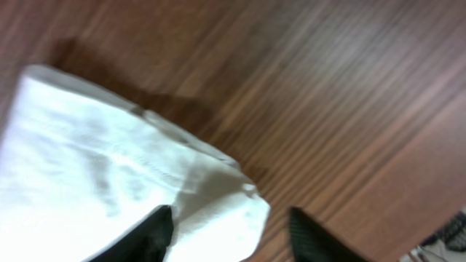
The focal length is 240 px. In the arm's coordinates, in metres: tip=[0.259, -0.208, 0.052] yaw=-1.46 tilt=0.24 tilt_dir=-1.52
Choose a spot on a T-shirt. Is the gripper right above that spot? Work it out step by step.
T-shirt: at (108, 167)
Going straight down, the gripper lands at: (208, 144)
Offset right in the picture ~ -0.059 m
Offset up in the picture ~ -0.006 m
Picture right, in the arm's axes = (cos(yaw), sin(yaw)) = (cos(-1.46), sin(-1.46)) = (0.111, -0.994)
Picture up, in the arm's axes = (-sin(yaw), cos(yaw)) = (0.994, 0.111)
Move = offset right * picture right + offset up * picture up = -0.059 * (0.111, -0.994) + (-0.006) * (0.994, 0.111) = (-0.013, 0.058) m
New position = tip + move = (0.259, -0.208) + (-0.013, 0.058) = (0.246, -0.150) m
Distance to move = sqrt((-0.013)**2 + 0.058**2) = 0.059 m
Lined up (within 0.02 m)? 0.059 >= 0.02, so no
